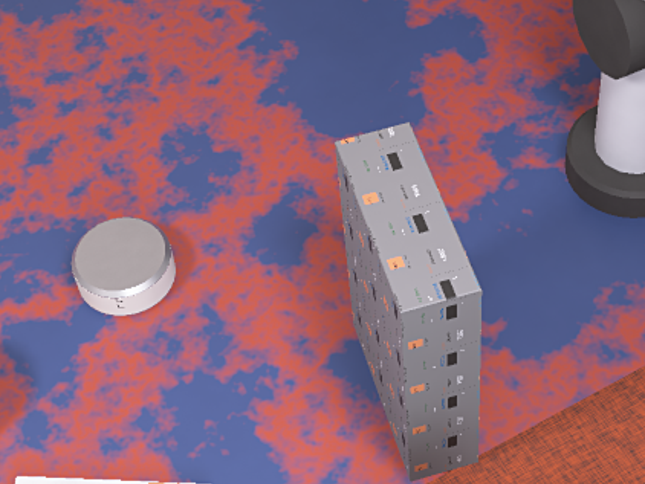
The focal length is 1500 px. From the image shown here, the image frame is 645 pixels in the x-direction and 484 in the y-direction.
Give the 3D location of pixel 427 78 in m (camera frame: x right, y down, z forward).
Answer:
(0.098, -0.153, 1.404)

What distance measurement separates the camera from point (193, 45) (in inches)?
57.21

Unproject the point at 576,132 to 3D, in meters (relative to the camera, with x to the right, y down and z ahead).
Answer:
(0.222, -0.096, 1.306)

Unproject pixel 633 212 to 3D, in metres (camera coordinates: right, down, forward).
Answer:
(0.266, -0.025, 1.278)

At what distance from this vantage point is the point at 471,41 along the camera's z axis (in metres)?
1.428

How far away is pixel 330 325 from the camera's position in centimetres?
124.5

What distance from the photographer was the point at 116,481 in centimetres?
115.2

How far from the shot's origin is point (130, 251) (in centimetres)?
126.3

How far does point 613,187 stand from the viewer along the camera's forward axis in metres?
1.266

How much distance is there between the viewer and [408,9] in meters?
1.460

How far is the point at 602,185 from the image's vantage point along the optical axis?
4.163 ft

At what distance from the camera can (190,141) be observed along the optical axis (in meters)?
1.379
